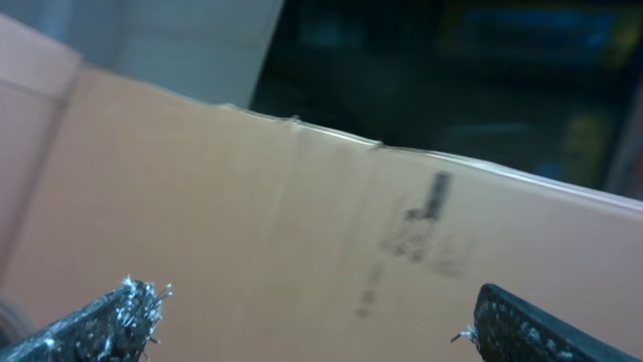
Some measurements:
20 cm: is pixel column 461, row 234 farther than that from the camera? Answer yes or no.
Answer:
Yes
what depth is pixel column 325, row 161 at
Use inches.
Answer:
20.0
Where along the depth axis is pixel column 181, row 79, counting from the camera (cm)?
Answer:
216.9
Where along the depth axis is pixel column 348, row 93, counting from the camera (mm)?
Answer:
2075
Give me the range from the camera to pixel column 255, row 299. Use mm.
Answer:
525
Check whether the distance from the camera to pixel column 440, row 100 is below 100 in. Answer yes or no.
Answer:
Yes
